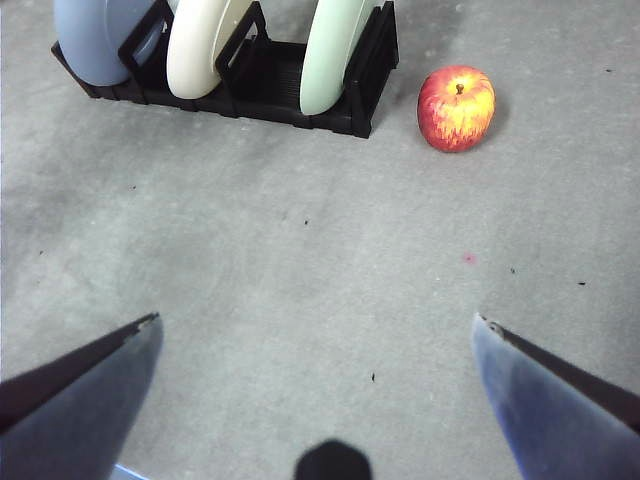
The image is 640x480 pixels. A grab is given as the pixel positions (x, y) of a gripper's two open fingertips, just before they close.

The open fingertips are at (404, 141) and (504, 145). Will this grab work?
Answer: No

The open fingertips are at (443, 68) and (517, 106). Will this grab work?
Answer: No

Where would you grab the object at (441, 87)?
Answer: [[407, 113], [504, 112]]

